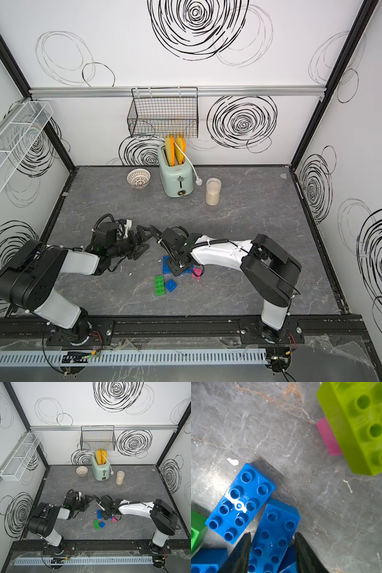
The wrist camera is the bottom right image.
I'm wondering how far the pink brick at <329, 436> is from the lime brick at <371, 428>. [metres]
Somewhere around 0.030 metres.
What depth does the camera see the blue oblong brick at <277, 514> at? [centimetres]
I'd say 8.9 centimetres.
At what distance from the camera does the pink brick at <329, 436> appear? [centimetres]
9.7 centimetres, roughly.
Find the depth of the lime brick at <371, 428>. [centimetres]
I'd say 7.1 centimetres.
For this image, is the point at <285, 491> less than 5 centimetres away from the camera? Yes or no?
No.
